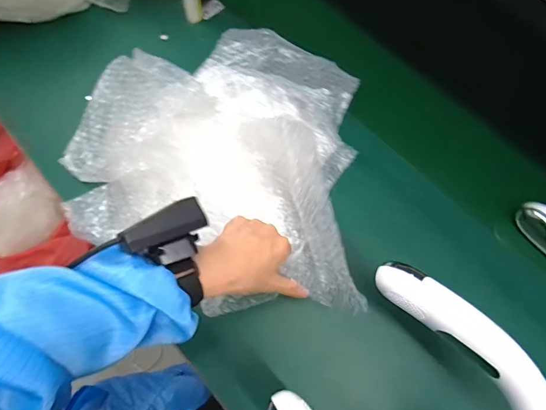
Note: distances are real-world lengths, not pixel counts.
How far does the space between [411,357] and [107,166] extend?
443 millimetres

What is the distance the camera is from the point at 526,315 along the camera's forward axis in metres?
0.50

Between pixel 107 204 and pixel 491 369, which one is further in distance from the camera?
pixel 107 204

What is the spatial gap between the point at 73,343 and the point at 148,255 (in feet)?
0.26

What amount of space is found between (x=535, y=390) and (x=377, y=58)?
0.63 m

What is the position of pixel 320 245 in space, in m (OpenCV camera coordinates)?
(0.051, 0.044, 0.398)

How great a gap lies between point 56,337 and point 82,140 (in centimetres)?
35.0

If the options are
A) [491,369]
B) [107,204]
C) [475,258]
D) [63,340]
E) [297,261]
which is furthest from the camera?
[475,258]

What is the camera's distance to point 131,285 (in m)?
0.28

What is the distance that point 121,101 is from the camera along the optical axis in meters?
0.51

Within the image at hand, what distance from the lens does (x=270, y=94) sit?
1.666 ft

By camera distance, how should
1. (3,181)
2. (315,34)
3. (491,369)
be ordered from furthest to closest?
(3,181), (315,34), (491,369)

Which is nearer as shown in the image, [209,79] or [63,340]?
[63,340]

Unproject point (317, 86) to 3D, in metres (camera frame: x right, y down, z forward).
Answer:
(0.065, -0.175, 0.551)

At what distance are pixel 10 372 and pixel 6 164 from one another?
3.742ft

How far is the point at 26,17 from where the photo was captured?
58.9cm

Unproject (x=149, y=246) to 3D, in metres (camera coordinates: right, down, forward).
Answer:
(-0.097, 0.033, 0.295)

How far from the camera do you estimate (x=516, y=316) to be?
511mm

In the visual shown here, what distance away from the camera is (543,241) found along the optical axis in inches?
18.03

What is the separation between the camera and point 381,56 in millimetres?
744

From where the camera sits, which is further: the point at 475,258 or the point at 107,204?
the point at 475,258

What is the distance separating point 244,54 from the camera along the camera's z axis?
565 mm

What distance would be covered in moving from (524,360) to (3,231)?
4.077 feet
